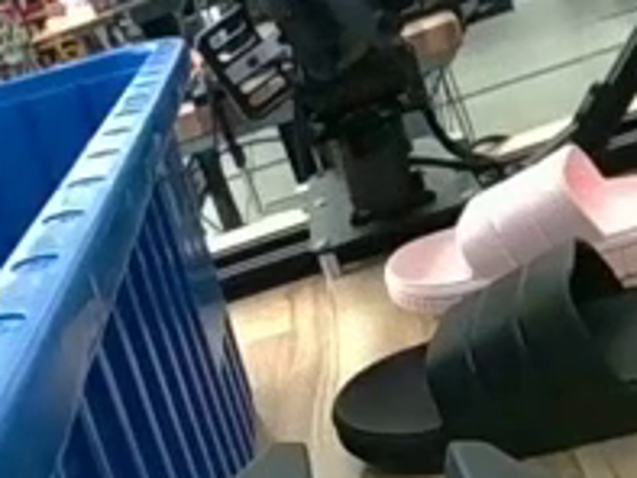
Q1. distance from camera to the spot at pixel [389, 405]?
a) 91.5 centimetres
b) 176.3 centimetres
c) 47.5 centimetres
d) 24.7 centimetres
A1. c) 47.5 centimetres

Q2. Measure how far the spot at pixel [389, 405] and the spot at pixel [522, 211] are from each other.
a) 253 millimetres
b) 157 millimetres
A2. b) 157 millimetres

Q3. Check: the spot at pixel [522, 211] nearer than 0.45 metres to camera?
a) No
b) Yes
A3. a) No

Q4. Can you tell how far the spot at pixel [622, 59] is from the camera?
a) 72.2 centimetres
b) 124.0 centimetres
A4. a) 72.2 centimetres

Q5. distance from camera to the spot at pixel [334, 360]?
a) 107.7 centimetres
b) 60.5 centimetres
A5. b) 60.5 centimetres

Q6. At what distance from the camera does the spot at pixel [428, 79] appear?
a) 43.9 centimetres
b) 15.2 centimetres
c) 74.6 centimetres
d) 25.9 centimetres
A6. c) 74.6 centimetres

